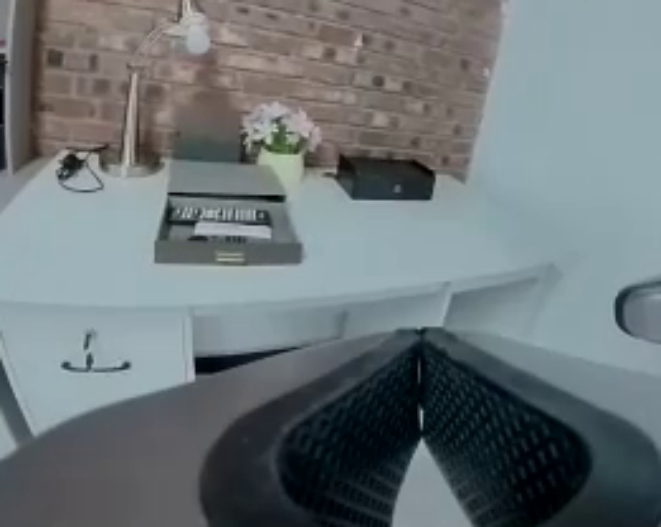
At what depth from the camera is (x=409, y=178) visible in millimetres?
989

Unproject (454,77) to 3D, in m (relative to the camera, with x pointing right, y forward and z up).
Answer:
(0.409, 1.128, 0.619)

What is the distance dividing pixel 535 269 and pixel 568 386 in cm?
86.6

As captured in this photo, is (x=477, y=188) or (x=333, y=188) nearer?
(x=333, y=188)

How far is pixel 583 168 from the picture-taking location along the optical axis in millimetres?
898

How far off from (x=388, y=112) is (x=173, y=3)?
2.295 feet

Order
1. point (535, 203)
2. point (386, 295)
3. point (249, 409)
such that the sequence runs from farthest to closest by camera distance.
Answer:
1. point (535, 203)
2. point (386, 295)
3. point (249, 409)

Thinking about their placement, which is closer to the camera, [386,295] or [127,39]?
[386,295]

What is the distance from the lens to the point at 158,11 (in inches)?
31.55

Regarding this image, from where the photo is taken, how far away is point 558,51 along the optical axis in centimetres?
89.1

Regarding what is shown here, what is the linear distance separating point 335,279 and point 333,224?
0.211 m

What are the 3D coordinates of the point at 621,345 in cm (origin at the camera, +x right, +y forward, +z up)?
(75.1, 86.8, -26.9)

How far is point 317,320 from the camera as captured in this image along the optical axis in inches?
53.27

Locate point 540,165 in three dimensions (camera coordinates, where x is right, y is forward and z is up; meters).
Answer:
(0.647, 1.037, 0.279)

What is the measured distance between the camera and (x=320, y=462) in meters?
0.074

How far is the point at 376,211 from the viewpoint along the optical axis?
36.88 inches

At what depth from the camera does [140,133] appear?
3.141ft

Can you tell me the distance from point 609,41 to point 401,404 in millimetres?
1142

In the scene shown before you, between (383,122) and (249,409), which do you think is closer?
(249,409)

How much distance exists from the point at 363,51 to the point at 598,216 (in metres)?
0.837

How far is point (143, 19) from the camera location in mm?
802

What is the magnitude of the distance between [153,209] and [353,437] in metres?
0.774

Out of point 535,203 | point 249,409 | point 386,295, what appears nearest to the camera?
point 249,409
